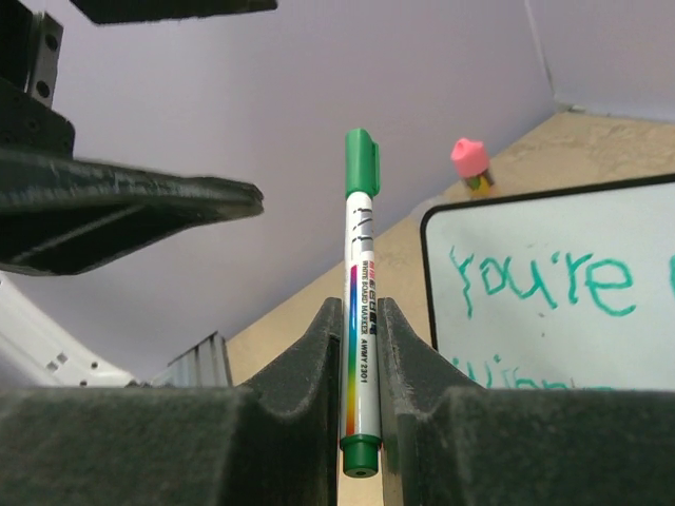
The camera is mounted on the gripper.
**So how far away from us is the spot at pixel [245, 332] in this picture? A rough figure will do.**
~76 cm

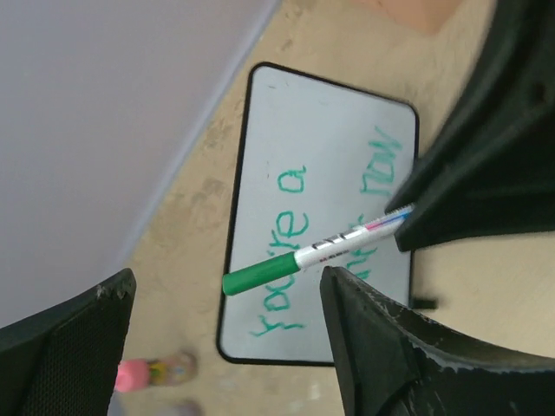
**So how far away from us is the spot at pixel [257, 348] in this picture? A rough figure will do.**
~34 cm

